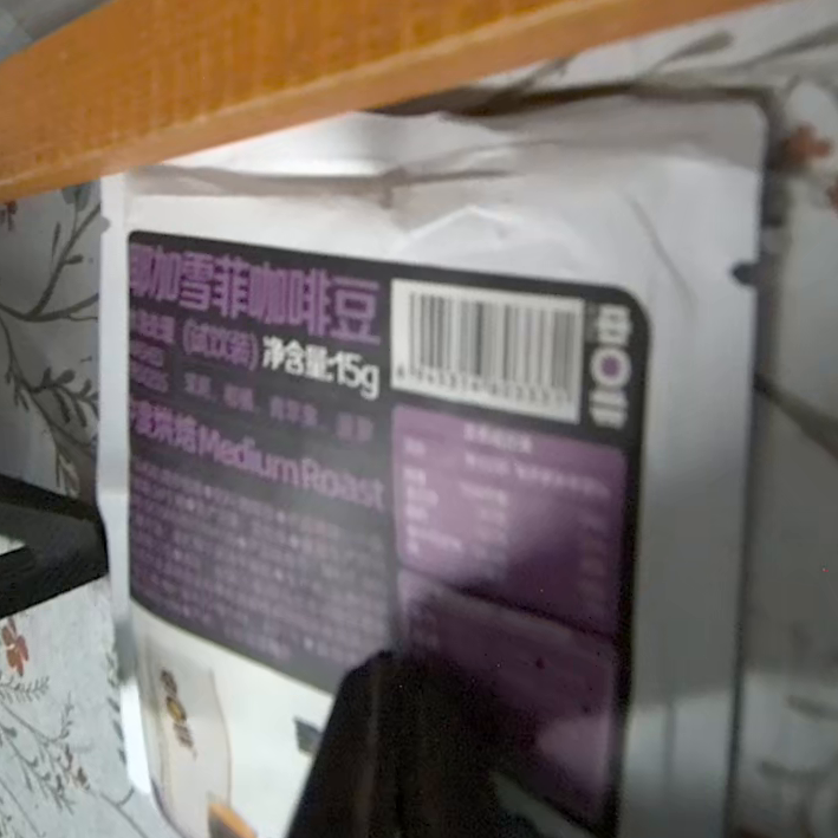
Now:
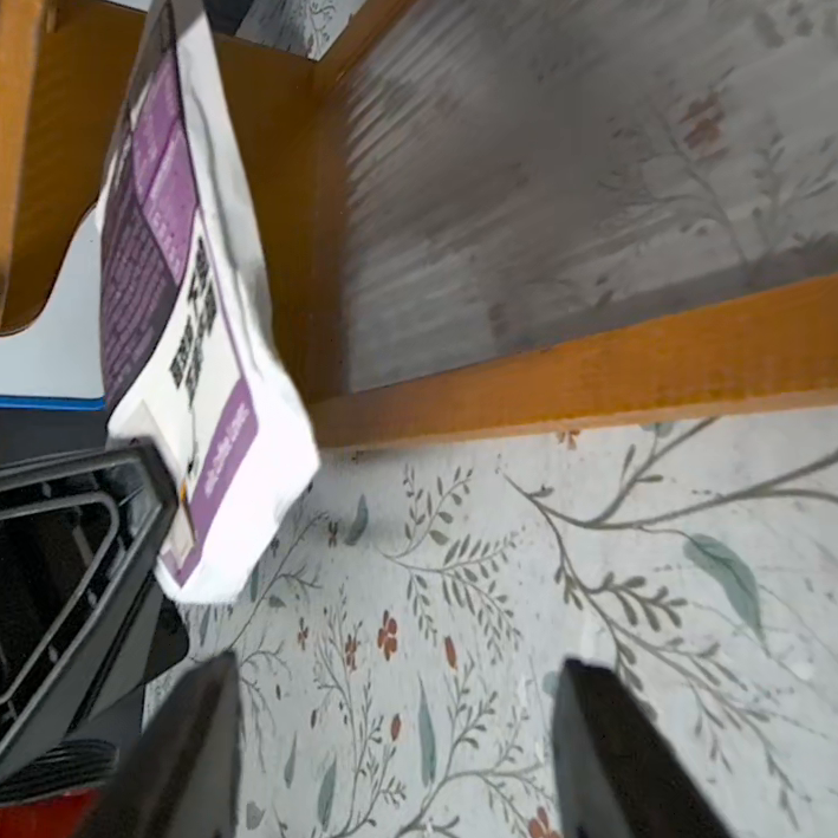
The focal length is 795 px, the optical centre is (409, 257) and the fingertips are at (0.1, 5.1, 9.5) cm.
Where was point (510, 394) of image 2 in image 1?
out of view
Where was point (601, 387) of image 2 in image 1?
out of view
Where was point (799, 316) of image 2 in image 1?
[106, 48]
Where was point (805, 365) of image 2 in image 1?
[104, 114]
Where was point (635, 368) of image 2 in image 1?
out of view
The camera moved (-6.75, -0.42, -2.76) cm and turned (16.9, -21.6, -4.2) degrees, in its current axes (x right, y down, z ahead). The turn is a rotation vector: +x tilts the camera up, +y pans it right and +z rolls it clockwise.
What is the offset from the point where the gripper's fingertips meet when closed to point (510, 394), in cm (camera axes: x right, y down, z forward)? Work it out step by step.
Match in image 1: out of view, so can't triangulate
Depth ≈ 21.6 cm
Right of the camera ≈ 2.7 cm
Down from the camera ≈ 3.5 cm
From the fingertips = (right, down, depth) - fingertips = (2.7, 3.5, 21.6) - (0.1, 5.1, 9.5) = (2.6, -1.6, 12.1) cm
If I closed now, would that point be between the fingertips? no
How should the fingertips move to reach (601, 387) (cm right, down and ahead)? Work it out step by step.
Match in image 1: out of view, so can't triangulate
Depth ≈ 18.4 cm
Right of the camera ≈ 4.5 cm
Down from the camera ≈ 2.8 cm
From the fingertips = (right, down, depth) - fingertips = (4.5, 2.8, 18.4) - (0.1, 5.1, 9.5) = (4.4, -2.3, 8.9) cm
If I closed now, would that point be between the fingertips? no
